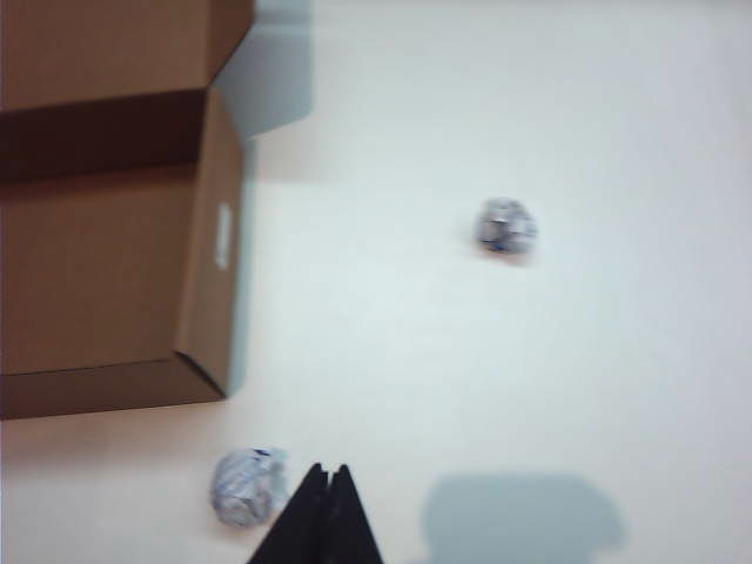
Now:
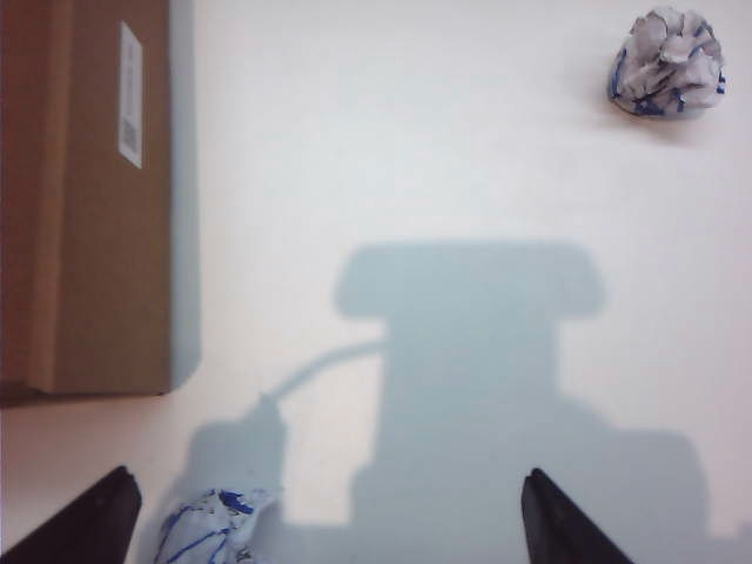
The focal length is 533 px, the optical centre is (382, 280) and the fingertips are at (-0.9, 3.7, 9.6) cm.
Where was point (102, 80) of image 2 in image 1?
[212, 226]
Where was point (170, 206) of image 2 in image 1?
[236, 297]
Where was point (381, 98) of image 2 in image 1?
[353, 240]
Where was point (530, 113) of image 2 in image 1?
[435, 249]
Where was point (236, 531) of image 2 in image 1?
[262, 461]
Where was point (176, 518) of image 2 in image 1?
[229, 456]
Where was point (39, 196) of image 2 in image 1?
[184, 273]
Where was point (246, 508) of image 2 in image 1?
[267, 453]
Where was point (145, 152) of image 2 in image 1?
[228, 263]
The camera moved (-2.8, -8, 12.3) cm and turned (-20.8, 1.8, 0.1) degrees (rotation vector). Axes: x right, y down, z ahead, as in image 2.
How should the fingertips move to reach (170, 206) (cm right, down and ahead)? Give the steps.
Match in image 1: (236, 297)
Lens distortion: small
With the camera's turn undone = (236, 297) rotated by (20.8, -1.8, -0.1) degrees = (209, 96)
Shift in y = 96 − 206 = -110 px
Pixels from centre = 96 − 280 = -184 px
Depth = (focal length × move down − pixels from centre × move ahead) ÷ shift = (533 × (-8) − (-184) × 12.3) ÷ (-110) = (-4264 − (-2263.2)) ÷ (-110) = -2000.8 ÷ (-110) = 18.2 cm
Right of the camera = (x − centre x) × depth ÷ focal length = (170 − 382) × 18.2 ÷ 533 = -7.2 cm
Down from the camera = (y − centre y) × depth ÷ focal length = (206 − 280) × 18.2 ÷ 533 = -2.5 cm
Offset = (right, down, depth) − fingertips = (-7.2, -2.5, 18.2) − (-0.9, 3.7, 9.6) = (-6.3, -6.2, 8.6) cm
Would closing now pinch that exact spot? no
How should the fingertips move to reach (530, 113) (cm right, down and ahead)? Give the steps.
Match in image 1: (435, 249)
Lens distortion: small
With the camera's turn undone = (435, 249) rotated by (20.8, -1.8, -0.1) degrees = (422, 42)
Shift in x = 422 − 530 = -108 px
Pixels from centre = 422 − 382 = 40 px
Depth = (focal length × move right − pixels from centre × move ahead) ÷ shift = (533 × (-2.8) − 40 × 12.3) ÷ (-108) = (-1492.4 − 492) ÷ (-108) = -1984.4 ÷ (-108) = 18.4 cm
Right of the camera = (x − centre x) × depth ÷ focal length = (530 − 382) × 18.4 ÷ 533 = 5.1 cm
Down from the camera = (y − centre y) × depth ÷ focal length = (113 − 280) × 18.4 ÷ 533 = -5.8 cm
Offset = (right, down, depth) − fingertips = (5.1, -5.8, 18.4) − (-0.9, 3.7, 9.6) = (6.0, -9.5, 8.8) cm
Would closing now pinch that exact spot? no
